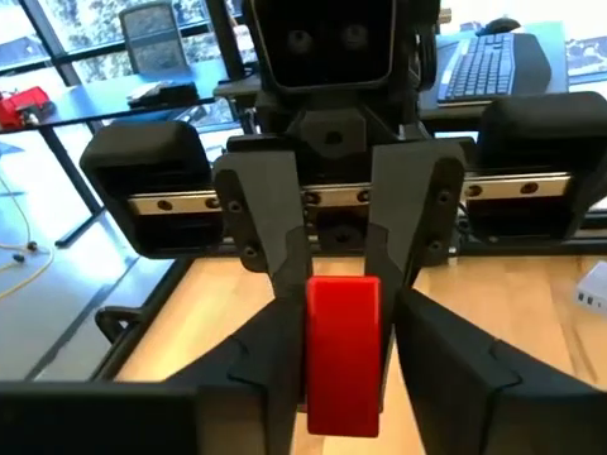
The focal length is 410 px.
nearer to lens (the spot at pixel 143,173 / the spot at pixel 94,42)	spot at pixel 143,173
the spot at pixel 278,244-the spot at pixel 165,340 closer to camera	spot at pixel 278,244
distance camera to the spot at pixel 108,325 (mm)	591
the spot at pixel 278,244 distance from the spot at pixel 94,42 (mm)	4138
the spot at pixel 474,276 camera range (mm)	525
